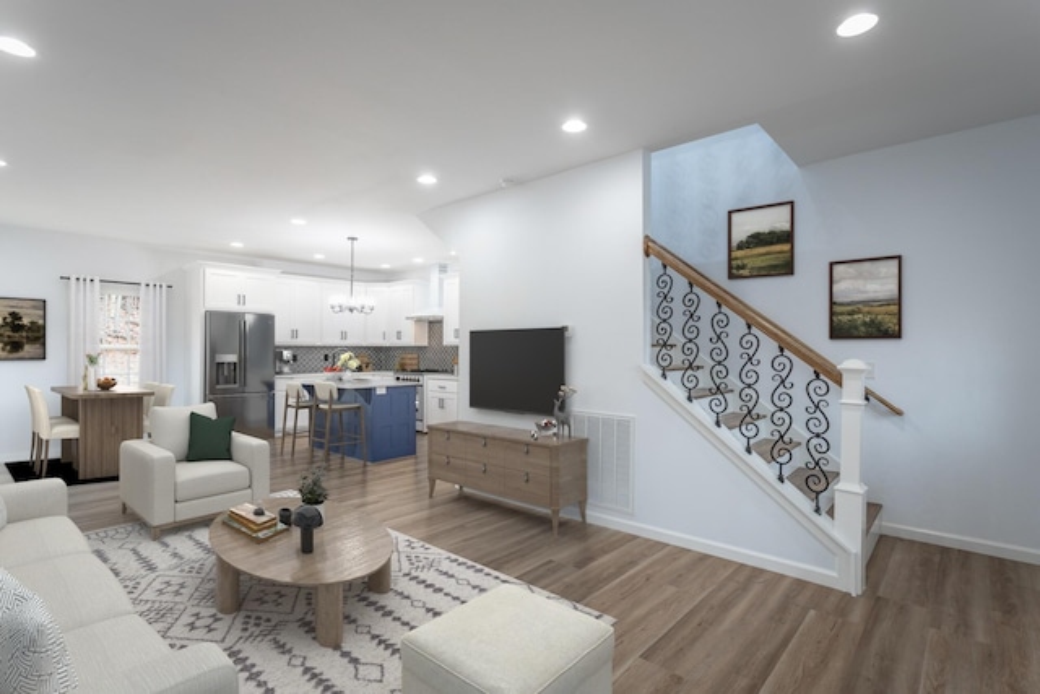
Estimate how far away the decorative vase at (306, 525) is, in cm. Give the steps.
Endpoints: (309, 504), (305, 554)
Actual span ~ 25.5 cm
Apparent span = sqrt((309 - 305)**2 + (554 - 504)**2) = 50 px
Focal length ~ 510 px
Depth = focal length * actual span / apparent span = 510 * 25.5 / 50 = 260.1 cm
